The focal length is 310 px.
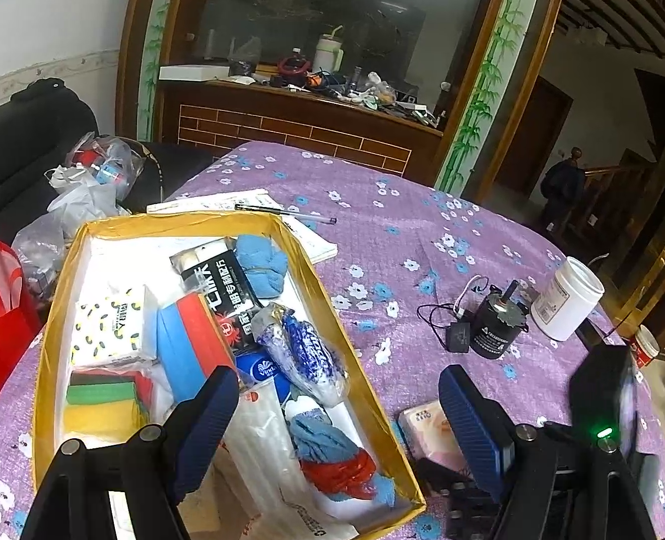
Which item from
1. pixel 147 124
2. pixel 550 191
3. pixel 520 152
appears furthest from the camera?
pixel 520 152

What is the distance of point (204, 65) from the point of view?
1008 mm

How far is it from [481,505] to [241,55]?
61.00 inches

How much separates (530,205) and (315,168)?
443.2cm

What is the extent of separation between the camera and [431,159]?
1.179 metres

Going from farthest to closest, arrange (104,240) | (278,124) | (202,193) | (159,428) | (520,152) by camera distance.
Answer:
(520,152) → (278,124) → (202,193) → (104,240) → (159,428)

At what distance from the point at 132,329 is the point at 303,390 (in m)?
0.125

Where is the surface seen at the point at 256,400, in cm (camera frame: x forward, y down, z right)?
(17.5, 7.9, -4.7)

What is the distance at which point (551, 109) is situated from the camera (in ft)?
11.065

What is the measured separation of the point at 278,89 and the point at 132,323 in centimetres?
110.1

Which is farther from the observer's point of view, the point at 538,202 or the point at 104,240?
the point at 538,202

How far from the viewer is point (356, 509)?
0.160m

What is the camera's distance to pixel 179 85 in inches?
40.20

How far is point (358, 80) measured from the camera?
1.101 meters

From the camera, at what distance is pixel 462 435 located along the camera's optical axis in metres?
0.081

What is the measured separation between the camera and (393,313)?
1.084 ft

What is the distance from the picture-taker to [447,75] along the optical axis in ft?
3.547

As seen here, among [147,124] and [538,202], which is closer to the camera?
[147,124]

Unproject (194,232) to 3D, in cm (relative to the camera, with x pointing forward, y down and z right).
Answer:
(31.3, -4.1, -15.0)

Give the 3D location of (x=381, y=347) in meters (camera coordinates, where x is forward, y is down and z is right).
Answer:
(0.286, 0.073, 0.046)

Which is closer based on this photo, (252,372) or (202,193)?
(252,372)

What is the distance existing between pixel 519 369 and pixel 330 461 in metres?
0.276

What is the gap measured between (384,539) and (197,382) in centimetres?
16.8
